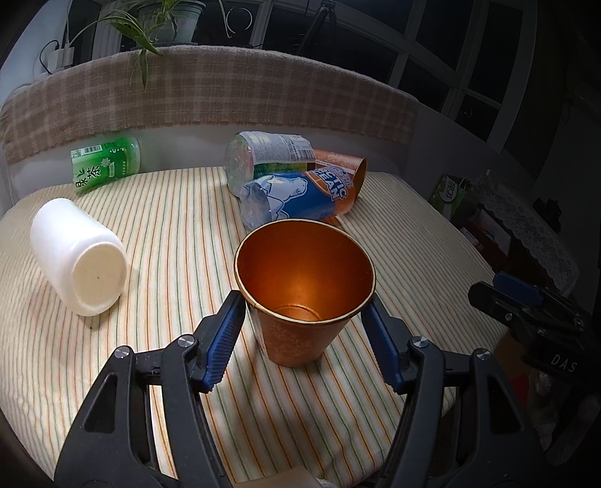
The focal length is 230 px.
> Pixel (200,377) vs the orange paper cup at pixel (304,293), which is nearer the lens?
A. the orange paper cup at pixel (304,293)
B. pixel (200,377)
B. pixel (200,377)
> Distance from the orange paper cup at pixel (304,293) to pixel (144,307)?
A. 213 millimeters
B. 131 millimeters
B. 131 millimeters
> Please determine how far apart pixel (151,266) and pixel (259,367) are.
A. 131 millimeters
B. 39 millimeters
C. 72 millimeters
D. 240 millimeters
A. 131 millimeters
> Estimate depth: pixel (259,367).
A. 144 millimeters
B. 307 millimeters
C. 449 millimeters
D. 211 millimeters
A. 144 millimeters
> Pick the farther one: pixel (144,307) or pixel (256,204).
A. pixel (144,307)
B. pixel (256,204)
B. pixel (256,204)
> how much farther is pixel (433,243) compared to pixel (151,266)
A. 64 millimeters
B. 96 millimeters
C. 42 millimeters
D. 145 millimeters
D. 145 millimeters
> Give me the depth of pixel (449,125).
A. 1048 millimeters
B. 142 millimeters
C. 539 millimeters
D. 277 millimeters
C. 539 millimeters
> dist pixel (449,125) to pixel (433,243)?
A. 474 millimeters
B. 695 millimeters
A. 474 millimeters
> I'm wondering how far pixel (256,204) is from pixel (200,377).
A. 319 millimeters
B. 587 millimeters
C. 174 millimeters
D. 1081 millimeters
C. 174 millimeters
